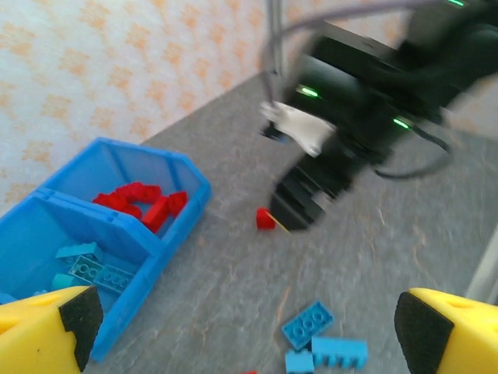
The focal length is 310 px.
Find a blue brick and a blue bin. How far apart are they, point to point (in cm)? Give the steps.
Blue brick: at (315, 319), depth ≈ 39.7 cm
Blue bin: at (45, 224), depth ≈ 50.9 cm
Gap across the image ≈ 44.0 cm
Depth gap = 50.9 - 39.7 = 11.2 cm
Distance = √(gap across the image² + depth gap²) = √(44.0² + 11.2²) = 45.4 cm
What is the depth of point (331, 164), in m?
0.31
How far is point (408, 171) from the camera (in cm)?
58.9
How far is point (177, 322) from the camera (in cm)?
43.1
